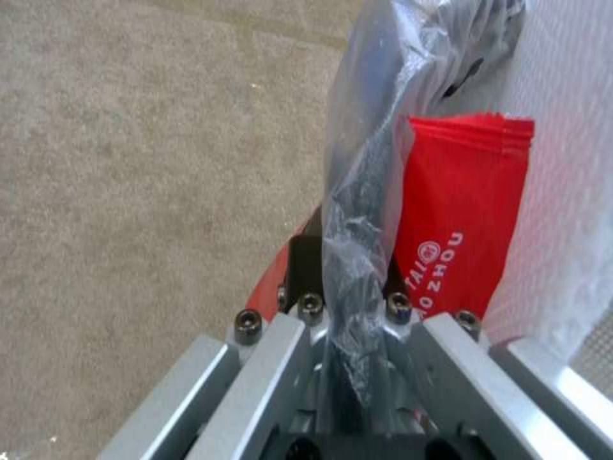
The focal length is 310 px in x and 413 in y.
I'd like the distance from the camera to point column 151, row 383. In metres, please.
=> 0.400 m
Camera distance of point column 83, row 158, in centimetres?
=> 47.2 cm
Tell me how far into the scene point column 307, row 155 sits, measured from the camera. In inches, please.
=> 26.0 in
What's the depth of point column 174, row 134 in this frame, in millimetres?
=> 551 mm
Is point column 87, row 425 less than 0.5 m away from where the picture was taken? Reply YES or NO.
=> YES
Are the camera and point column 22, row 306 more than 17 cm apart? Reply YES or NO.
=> YES
